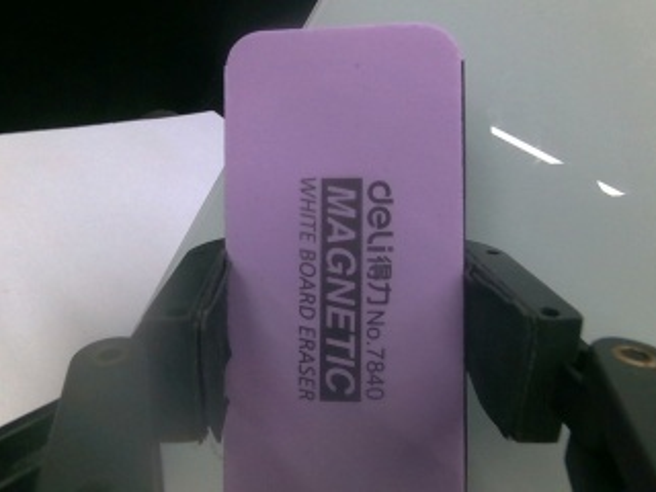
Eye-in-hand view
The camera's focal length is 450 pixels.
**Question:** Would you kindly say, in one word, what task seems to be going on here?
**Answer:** Grasping

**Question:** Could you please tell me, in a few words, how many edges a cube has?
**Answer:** Twelve edges

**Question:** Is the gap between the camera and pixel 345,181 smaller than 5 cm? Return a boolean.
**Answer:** False

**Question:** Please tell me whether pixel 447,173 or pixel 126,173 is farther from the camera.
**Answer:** Pixel 126,173.

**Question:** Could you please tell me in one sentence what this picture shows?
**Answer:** A purple Deli magnetic whiteboard eraser sits between the two dark jaws of a gripper, above a glossy pale surface with a white area to the left.

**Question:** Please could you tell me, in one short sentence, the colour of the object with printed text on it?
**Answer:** It is light purple with dark lettering.

